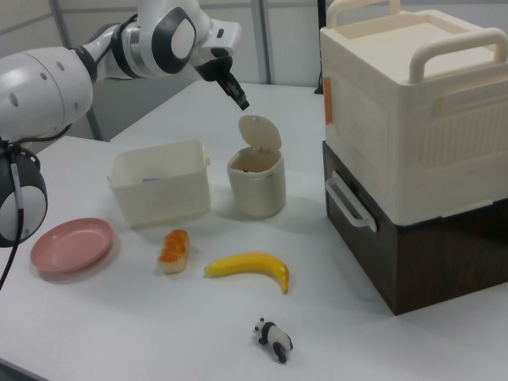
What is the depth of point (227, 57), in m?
0.96
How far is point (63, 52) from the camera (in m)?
0.64
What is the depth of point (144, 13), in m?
0.80
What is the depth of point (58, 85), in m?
0.62
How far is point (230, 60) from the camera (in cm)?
96.8
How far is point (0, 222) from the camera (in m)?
0.54
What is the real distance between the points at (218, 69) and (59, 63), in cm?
38.1
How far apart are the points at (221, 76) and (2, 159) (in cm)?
50.9
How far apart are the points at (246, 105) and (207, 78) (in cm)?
13.2
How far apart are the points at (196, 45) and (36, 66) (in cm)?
35.0
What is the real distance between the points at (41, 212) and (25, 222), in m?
0.03
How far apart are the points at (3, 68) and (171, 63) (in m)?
0.29
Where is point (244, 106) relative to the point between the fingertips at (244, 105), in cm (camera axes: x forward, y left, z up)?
-1.7, 0.0, -0.5
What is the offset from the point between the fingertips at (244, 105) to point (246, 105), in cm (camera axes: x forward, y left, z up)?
-1.7, -0.4, -0.1
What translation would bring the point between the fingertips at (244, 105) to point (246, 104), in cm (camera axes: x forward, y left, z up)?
-1.9, -0.4, 0.0
